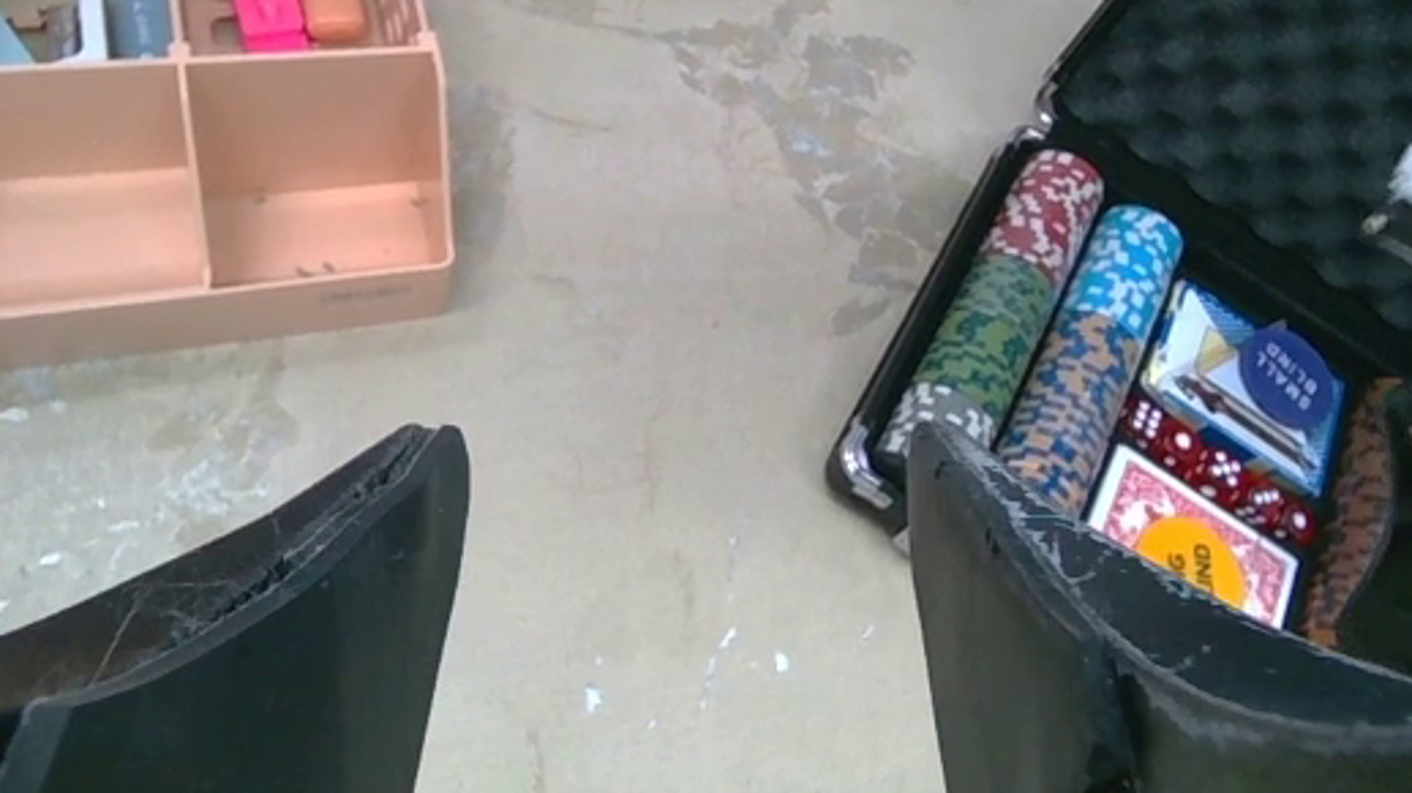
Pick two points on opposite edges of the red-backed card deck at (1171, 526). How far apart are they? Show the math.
Real size ≈ 9.2 cm
Opposite edges: (1102, 480), (1288, 604)
Apparent size = sqrt((1288 - 1102)^2 + (604 - 480)^2) = 224 px
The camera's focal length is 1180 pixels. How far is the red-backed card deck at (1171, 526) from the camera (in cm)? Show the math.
Depth = focal length * real size / apparent size = 1180 * 9.2 / 224 = 48.5 cm
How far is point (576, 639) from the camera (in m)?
0.413
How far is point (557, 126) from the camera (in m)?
0.515
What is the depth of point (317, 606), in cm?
9.4
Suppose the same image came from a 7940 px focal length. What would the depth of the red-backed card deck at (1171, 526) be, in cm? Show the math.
Depth = focal length * real size / apparent size = 7940 * 9.2 / 224 = 326.1 cm
